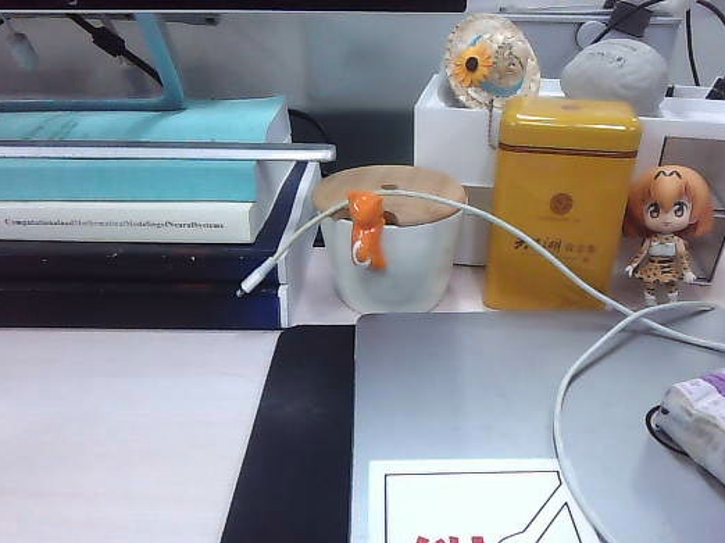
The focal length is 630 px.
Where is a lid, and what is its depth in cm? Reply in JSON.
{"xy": [606, 125], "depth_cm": 37.3}
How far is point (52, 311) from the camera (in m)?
0.414
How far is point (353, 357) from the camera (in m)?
0.390
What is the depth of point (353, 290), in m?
0.428
